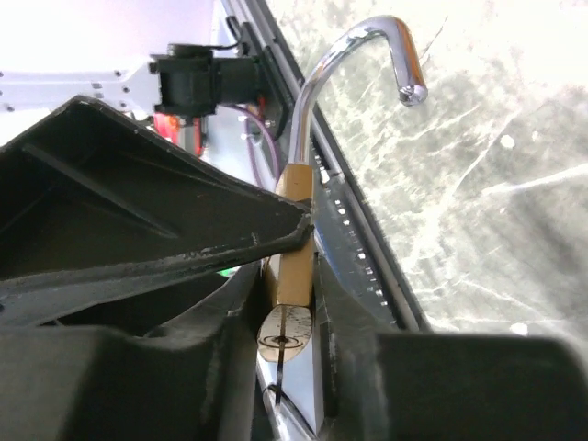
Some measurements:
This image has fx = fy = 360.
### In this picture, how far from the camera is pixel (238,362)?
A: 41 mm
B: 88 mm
B

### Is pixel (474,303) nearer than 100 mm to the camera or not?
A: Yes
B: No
B

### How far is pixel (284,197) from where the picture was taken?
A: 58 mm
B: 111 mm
B

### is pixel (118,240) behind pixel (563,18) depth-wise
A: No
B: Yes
A

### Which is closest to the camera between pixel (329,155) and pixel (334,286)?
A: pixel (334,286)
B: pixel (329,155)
A

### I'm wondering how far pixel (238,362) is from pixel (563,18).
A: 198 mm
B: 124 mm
A

